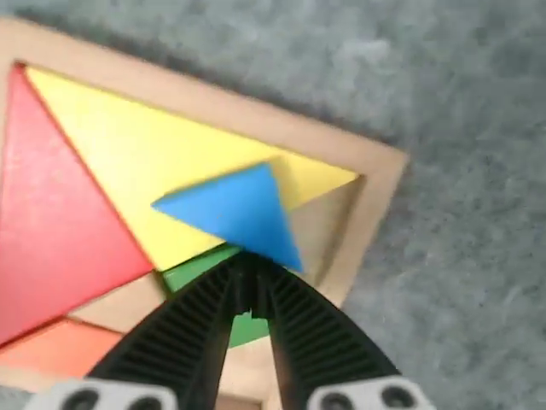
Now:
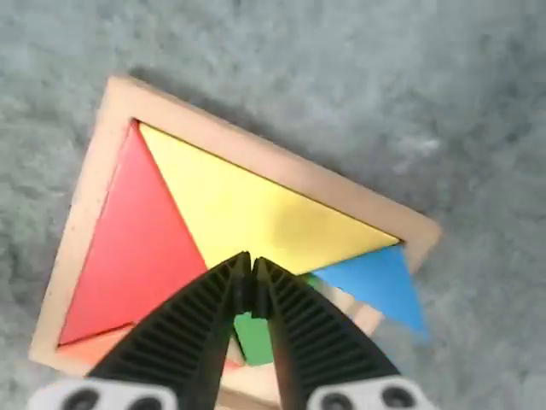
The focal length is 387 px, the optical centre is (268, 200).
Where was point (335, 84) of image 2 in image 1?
out of view
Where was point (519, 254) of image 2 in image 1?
[514, 184]
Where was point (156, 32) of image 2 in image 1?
out of view
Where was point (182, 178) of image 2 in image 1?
[93, 130]
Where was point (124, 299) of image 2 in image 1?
[54, 288]
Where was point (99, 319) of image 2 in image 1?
[31, 314]
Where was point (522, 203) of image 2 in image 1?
[508, 120]
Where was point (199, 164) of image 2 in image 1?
[109, 111]
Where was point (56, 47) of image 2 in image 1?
out of view
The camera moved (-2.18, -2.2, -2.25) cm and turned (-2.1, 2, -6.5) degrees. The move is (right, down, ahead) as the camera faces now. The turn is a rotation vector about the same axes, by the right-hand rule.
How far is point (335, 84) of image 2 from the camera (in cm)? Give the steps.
In image 1: out of view, so can't triangulate
Estimated depth ≈ 12.9 cm
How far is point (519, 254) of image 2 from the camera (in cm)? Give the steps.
In image 1: (514, 184)
Lens distortion: small
Without the rotation = (514, 184) rotated by (2.1, -2, 6.5) degrees = (497, 197)
Disparity in y = 197 − 254 = -57 px
Pixels from centre = 197 − 200 = -3 px
Depth = (focal length × move down − pixels from centre × move ahead) ÷ disparity = (387 × (-2.2) − (-3) × (-2.25)) ÷ (-57) = (-851.4 − 6.75) ÷ (-57) = -858.15 ÷ (-57) = 15.1 cm
